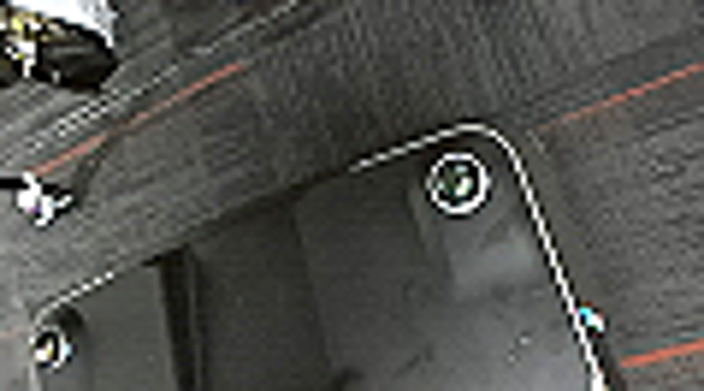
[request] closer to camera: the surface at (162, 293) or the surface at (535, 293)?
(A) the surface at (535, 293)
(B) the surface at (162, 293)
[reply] A
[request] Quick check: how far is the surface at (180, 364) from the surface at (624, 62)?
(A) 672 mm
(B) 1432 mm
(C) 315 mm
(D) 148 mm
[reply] A
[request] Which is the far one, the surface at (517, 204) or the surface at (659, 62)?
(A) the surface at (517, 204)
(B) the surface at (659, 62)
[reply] B
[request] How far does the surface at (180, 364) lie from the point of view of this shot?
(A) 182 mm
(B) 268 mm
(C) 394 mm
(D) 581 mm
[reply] D
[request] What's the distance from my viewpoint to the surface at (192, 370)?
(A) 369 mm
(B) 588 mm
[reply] B
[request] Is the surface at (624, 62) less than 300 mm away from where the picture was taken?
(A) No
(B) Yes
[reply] A
